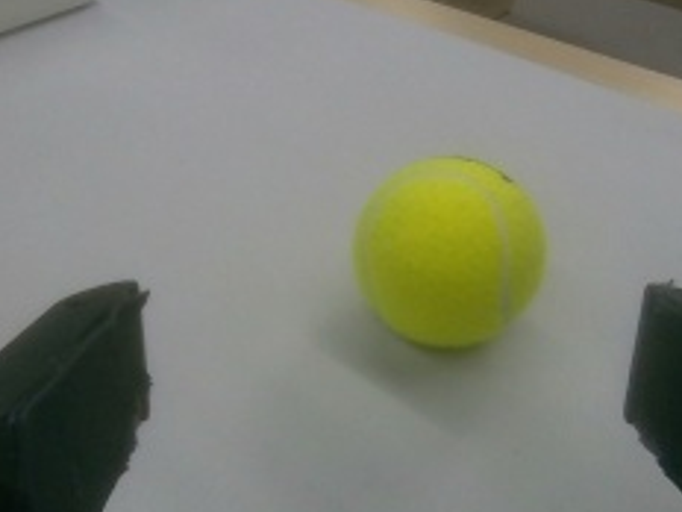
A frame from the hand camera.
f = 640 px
- Of the spot at (x=74, y=163) and the spot at (x=430, y=369), which one is farther from the camera?
= spot at (x=74, y=163)
- From this vantage point, how far off is the spot at (x=565, y=130), in cm?
= 36.7
- Please report the distance between the lens and the spot at (x=624, y=22). In cm, please.
= 218.0
- Give me the direct distance from the spot at (x=624, y=22) to the spot at (x=180, y=92). In cm, please.
= 219.8
- Which of the spot at (x=283, y=404) and the spot at (x=180, y=92) is at the front, depth-wise?
= spot at (x=283, y=404)
- What's the camera's distance to the spot at (x=101, y=130), in cm?
= 34.3
- Based on this photo, what's the distance between the spot at (x=283, y=404) and the spot at (x=430, y=369), in cm?
= 5.6
